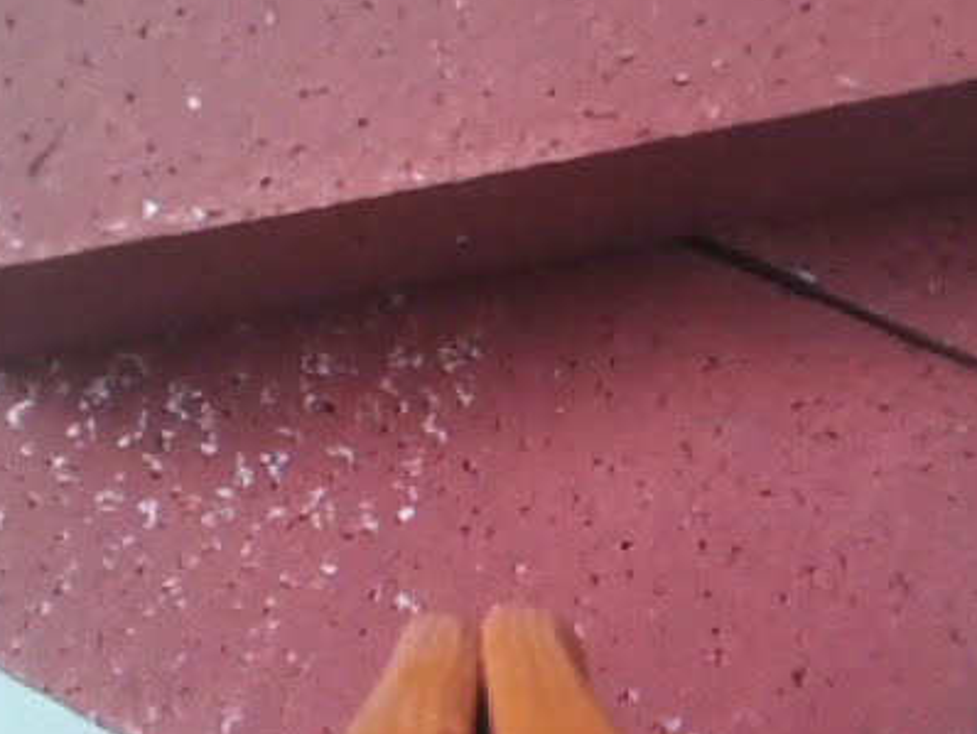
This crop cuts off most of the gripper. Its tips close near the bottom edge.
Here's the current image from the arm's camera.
Teleop check — nudging the hand 4 centimeters forward, would it still be short of the brick near 89,94? True or false?
=> True
Compared with the jaws, is the brick near 89,94 on the left or the right?
=> Left
In the wrist-mounted camera's picture, how far above or below the tool's aim does the brick near 89,94 appear? Roughly is fine.
=> 5 centimeters up
